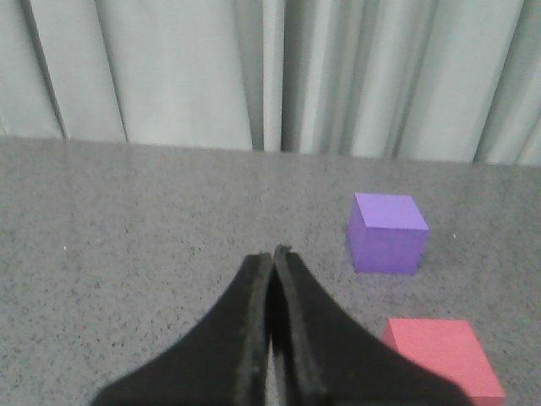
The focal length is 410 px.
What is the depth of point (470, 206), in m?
0.54
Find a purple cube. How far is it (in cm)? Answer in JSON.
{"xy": [387, 228], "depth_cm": 39.4}
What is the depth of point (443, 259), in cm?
45.0
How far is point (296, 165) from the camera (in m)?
0.61
